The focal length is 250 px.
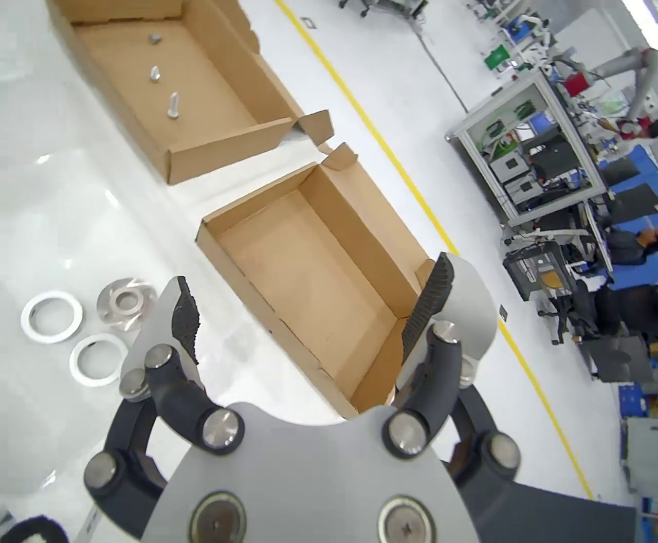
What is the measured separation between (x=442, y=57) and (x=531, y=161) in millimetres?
2042

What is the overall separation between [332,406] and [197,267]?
26.8 centimetres

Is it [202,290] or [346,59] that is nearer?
[202,290]

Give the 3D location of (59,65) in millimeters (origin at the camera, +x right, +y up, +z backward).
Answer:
(-344, 273, -302)

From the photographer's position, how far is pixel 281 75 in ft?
5.117

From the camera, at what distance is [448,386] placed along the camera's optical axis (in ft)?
0.228

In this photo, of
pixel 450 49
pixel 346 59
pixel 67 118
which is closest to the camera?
pixel 67 118

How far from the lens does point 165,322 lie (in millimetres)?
95

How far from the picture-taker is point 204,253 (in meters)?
0.315

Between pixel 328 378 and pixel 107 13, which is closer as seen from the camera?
pixel 328 378

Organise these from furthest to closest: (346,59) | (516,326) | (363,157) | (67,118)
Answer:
(516,326)
(346,59)
(363,157)
(67,118)

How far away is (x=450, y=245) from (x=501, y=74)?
16.152 ft

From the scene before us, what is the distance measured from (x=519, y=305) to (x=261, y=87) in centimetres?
292.7

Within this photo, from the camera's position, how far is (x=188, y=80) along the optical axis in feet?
1.291

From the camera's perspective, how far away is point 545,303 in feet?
8.594

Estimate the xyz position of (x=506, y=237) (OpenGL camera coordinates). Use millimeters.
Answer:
(1993, 267, -2418)

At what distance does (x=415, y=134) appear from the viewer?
2139 millimetres

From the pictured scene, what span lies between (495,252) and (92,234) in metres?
2.843

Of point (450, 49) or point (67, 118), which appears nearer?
point (67, 118)

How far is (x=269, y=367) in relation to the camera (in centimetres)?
32.3

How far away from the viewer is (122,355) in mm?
246

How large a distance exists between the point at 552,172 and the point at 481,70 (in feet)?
9.019

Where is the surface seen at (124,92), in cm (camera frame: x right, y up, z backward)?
(-26.8, 24.5, -33.5)
